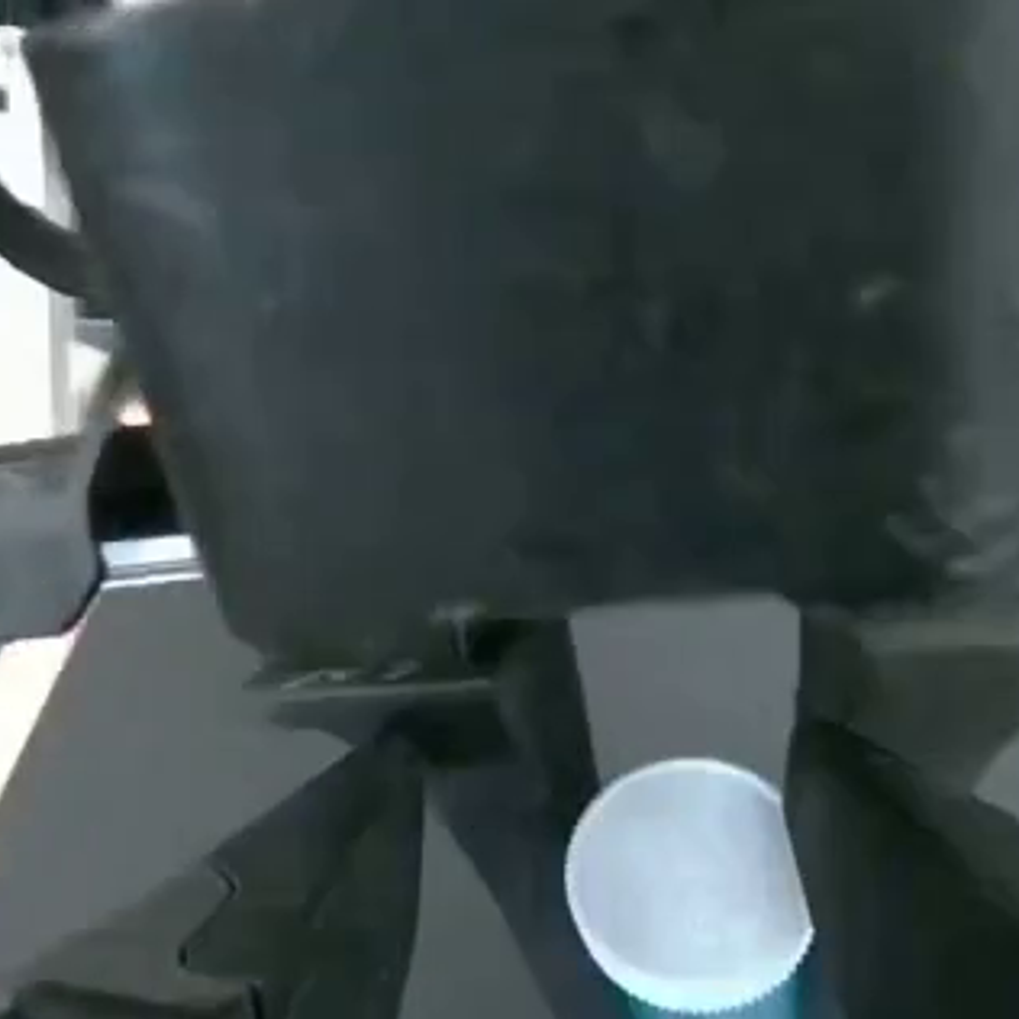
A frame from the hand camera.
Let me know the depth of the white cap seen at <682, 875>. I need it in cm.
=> 10.3
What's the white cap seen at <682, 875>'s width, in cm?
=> 2.2
